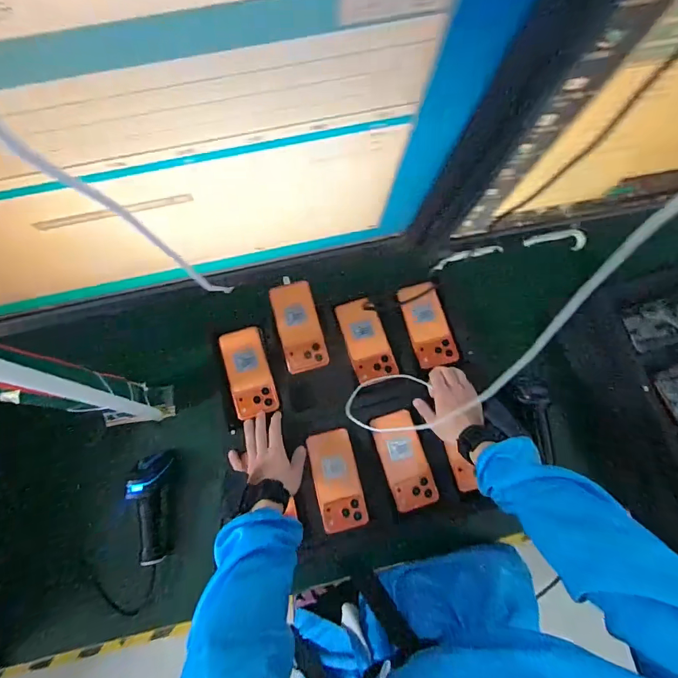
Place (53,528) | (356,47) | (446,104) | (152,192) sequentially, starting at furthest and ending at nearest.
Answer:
(53,528)
(152,192)
(446,104)
(356,47)

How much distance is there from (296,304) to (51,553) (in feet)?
1.83

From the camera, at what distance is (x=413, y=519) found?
686 mm

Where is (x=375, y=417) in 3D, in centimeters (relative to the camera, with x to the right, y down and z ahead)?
(6.7, 14.3, 73.3)

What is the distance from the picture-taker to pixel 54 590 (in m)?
0.62

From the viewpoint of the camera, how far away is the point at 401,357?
29.59 inches

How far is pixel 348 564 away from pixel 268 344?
0.40 metres

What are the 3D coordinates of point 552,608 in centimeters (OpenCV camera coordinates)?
(31.1, 39.3, 58.9)

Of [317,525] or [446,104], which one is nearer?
[446,104]

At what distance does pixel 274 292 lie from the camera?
0.75 metres

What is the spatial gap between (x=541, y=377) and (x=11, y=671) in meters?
1.77

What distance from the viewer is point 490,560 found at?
0.62 meters

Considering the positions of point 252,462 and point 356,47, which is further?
point 252,462

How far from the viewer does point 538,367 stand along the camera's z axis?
2.312 ft

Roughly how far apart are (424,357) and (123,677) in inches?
58.91

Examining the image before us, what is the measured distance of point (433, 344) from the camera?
75.7cm

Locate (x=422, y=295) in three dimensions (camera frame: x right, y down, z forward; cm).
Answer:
(16.1, -8.3, 77.3)

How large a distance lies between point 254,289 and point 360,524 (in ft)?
1.51

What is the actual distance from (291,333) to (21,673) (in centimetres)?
147.3

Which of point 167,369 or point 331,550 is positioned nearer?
point 331,550

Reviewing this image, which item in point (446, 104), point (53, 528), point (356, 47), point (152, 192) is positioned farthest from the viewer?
point (53, 528)

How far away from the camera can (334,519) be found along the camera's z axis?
2.231 ft

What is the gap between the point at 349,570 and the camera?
2.142ft
